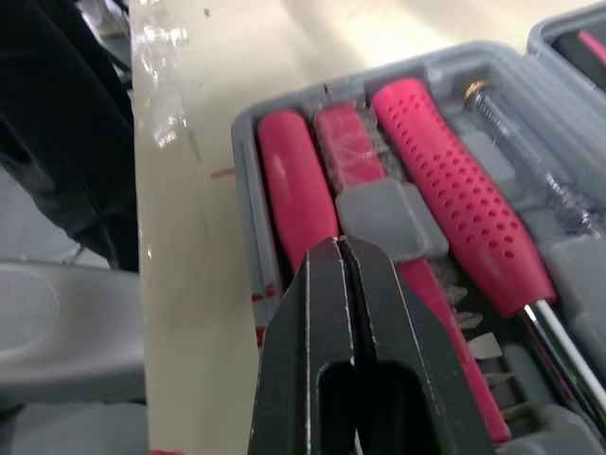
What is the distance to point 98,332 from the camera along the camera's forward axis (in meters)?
0.248

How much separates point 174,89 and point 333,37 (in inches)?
3.92

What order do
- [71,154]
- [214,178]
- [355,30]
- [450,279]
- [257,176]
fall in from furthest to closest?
1. [71,154]
2. [355,30]
3. [214,178]
4. [257,176]
5. [450,279]

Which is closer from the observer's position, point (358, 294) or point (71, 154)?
point (358, 294)

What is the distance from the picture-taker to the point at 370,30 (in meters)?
0.217

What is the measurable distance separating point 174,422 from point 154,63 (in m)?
0.222

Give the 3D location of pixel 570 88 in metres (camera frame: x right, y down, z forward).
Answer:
(0.097, -0.050, 0.133)

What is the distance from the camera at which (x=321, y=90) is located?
0.157 meters

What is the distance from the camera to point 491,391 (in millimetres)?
90

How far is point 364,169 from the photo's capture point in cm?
13.2

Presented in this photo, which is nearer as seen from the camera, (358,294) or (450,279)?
(358,294)

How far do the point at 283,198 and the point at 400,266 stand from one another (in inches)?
1.75

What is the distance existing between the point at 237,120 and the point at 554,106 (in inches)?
4.70

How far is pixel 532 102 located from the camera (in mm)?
137

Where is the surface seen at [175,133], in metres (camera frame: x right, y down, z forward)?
(-0.066, -0.049, 0.194)

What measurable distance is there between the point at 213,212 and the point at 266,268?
0.054 metres

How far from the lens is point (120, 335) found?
25.4cm

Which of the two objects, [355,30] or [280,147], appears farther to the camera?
[355,30]

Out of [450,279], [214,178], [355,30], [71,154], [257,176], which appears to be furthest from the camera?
[71,154]

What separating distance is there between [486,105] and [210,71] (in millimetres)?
157

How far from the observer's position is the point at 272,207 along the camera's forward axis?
13.0 cm

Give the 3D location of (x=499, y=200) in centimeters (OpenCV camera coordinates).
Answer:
(6.2, -0.9, 11.6)

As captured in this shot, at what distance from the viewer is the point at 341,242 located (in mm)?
100
